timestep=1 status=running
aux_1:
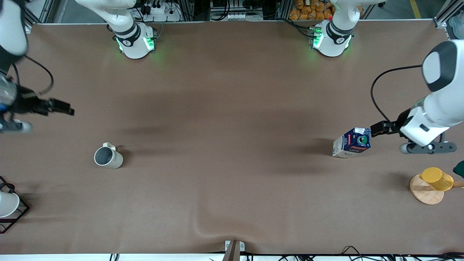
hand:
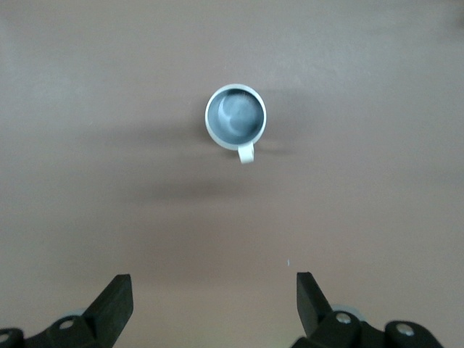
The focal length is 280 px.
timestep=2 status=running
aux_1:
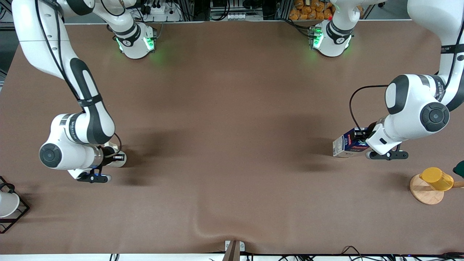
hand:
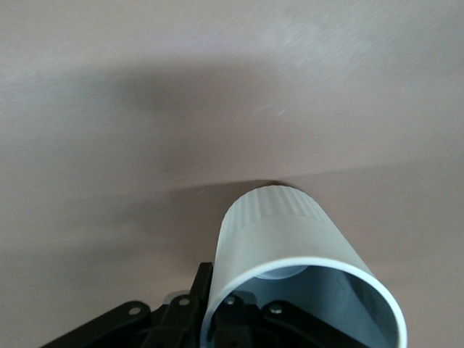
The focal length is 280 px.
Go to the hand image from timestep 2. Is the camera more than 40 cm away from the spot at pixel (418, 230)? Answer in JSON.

{"value": false}

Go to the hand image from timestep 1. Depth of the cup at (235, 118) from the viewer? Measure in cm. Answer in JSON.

{"value_cm": 47}

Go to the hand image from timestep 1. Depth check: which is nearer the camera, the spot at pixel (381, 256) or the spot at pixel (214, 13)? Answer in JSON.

{"value": "spot at pixel (214, 13)"}

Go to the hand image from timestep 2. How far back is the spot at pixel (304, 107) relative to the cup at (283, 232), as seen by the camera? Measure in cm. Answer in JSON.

{"value_cm": 5}

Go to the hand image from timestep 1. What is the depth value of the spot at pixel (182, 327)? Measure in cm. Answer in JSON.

{"value_cm": 60}

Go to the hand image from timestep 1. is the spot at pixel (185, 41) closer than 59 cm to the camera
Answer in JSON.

{"value": true}

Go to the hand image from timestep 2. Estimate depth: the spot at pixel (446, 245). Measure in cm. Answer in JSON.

{"value_cm": 22}

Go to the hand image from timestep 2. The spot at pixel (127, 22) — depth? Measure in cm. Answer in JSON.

{"value_cm": 17}

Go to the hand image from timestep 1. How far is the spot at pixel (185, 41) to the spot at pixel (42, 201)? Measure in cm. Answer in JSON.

{"value_cm": 42}

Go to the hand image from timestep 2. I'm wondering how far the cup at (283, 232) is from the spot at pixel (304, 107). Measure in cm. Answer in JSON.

{"value_cm": 9}

